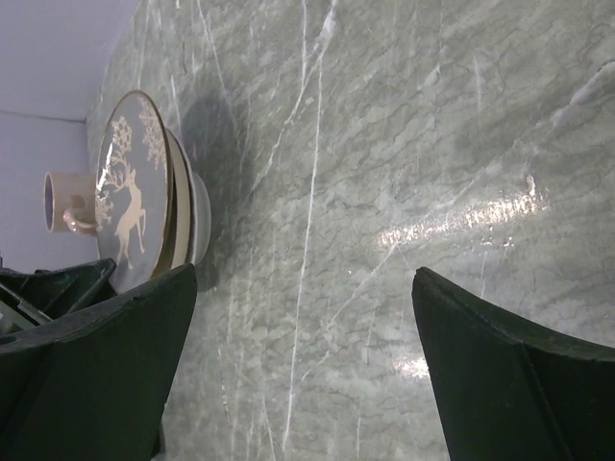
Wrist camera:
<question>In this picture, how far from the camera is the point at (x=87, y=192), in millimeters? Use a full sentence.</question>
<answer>The point at (x=87, y=192) lies at roughly 523 millimeters from the camera.</answer>
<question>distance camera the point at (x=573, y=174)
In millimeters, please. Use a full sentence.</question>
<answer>In camera coordinates, the point at (x=573, y=174) has a depth of 167 millimeters.</answer>
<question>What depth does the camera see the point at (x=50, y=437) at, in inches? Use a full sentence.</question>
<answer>Looking through the camera, the point at (x=50, y=437) is about 2.8 inches away.</answer>
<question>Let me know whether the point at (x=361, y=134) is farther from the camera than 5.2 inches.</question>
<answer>yes</answer>
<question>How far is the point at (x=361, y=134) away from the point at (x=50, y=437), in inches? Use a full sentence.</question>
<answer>The real-world distance between the point at (x=361, y=134) and the point at (x=50, y=437) is approximately 8.9 inches.</answer>
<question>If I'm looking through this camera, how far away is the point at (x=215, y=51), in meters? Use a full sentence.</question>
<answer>Measured from the camera, the point at (x=215, y=51) is 0.400 meters away.</answer>
